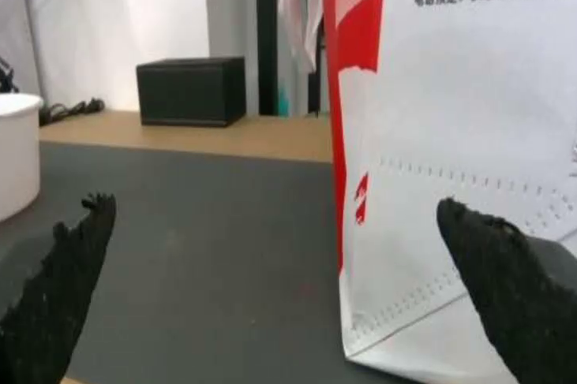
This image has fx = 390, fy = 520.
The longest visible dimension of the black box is 22.4cm.
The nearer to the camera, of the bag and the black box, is the bag.
